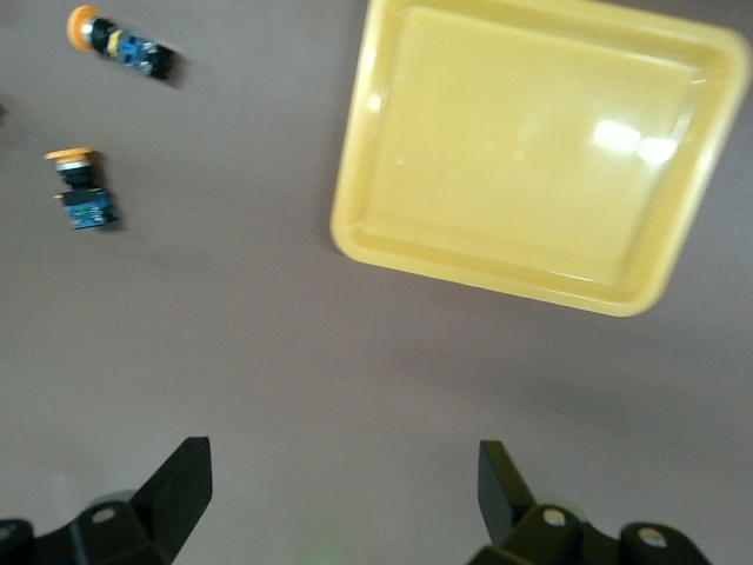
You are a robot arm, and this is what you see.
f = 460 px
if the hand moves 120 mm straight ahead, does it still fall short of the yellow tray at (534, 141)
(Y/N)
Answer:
Y
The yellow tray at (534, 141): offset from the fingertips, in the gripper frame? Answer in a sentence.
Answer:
In the end effector's frame, the offset from the fingertips to the yellow tray at (534, 141) is 16.5 cm to the right, 16.5 cm up and 29.7 cm forward.
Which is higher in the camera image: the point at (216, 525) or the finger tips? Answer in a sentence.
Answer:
In the camera image, the finger tips appear higher than the point at (216, 525).
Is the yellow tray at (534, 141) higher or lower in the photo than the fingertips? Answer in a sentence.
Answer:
In the photo, the yellow tray at (534, 141) appears higher than the fingertips.
